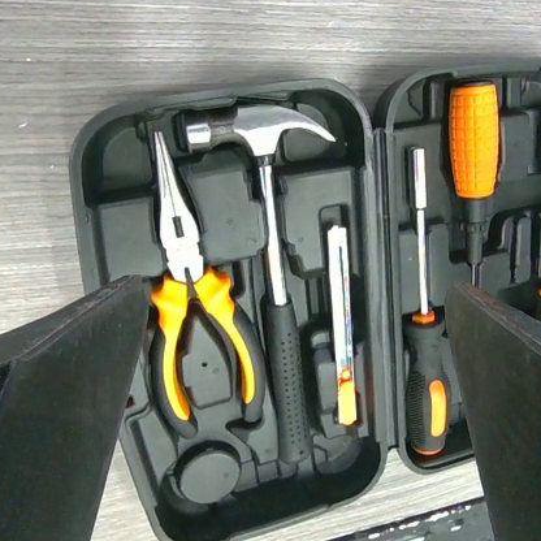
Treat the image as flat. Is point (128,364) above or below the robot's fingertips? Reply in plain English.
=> Point (128,364) appears below the robot's fingertips in the image.
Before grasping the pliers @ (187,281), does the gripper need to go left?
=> Yep.
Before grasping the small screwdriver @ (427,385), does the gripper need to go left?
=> Nope.
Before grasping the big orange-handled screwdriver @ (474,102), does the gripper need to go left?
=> Nope.
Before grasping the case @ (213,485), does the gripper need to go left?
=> Yep.
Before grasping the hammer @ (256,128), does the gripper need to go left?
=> Yep.
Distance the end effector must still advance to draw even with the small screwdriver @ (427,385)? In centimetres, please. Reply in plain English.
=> Moving straight along its axis, the tool tip reaches the level of the small screwdriver @ (427,385) after 4.2 centimetres.
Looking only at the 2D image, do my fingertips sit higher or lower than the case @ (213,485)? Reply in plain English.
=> The fingertips are higher in the 2D image.
